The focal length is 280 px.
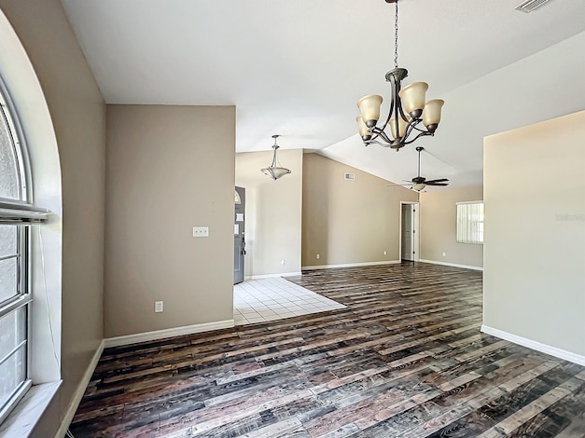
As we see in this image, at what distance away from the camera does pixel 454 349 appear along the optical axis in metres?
2.87

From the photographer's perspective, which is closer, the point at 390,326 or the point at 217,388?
the point at 217,388

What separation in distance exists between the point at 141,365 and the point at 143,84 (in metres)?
2.57

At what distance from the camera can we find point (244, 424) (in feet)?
5.85

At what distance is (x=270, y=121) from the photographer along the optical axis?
4068 mm

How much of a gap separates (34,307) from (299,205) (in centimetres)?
549

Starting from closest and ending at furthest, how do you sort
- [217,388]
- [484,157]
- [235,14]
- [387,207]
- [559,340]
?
[235,14] < [217,388] < [559,340] < [484,157] < [387,207]

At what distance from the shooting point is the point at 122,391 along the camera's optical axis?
6.89ft

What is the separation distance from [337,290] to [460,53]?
4.14 m

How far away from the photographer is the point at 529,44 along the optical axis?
2.38m

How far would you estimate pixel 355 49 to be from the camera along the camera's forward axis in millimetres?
2255

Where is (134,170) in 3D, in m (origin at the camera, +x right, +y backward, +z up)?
(-1.68, -2.94, 0.52)

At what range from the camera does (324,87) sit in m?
2.95

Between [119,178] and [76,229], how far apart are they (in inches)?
44.0

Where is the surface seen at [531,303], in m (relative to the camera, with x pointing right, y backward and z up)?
(2.54, -2.95, -0.90)

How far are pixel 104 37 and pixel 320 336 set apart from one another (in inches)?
131

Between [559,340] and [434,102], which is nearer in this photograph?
[434,102]

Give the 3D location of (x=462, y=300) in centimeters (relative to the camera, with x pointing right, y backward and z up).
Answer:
(292, -476, -140)

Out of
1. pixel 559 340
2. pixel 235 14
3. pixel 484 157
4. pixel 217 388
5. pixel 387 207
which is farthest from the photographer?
pixel 387 207

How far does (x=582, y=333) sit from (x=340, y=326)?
91.3 inches

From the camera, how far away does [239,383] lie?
7.32 ft

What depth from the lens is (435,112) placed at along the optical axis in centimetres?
208

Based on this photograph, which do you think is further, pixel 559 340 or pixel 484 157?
pixel 484 157
